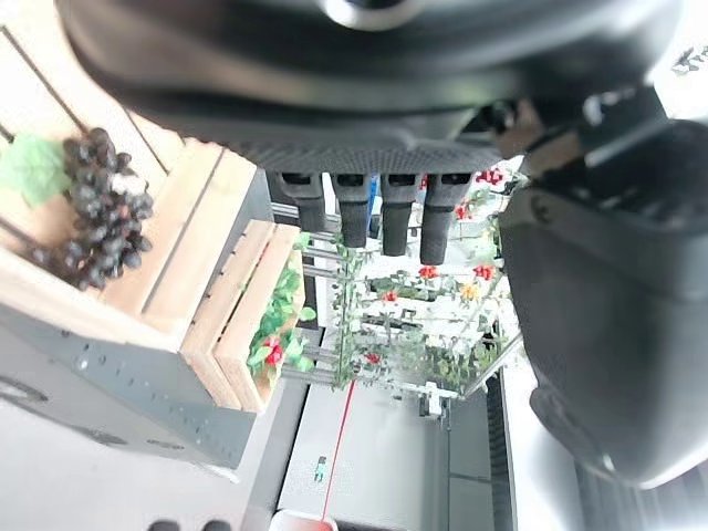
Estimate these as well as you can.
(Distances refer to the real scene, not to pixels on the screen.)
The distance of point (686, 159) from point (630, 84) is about 0.7 inches.
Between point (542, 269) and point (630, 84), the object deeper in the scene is point (542, 269).
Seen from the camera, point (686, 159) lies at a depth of 2.2 inches.
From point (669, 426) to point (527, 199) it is 2.2 inches.
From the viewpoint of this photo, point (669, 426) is 2.7 inches away.
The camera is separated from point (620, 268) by 2.5 inches.
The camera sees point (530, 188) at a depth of 2.8 inches.
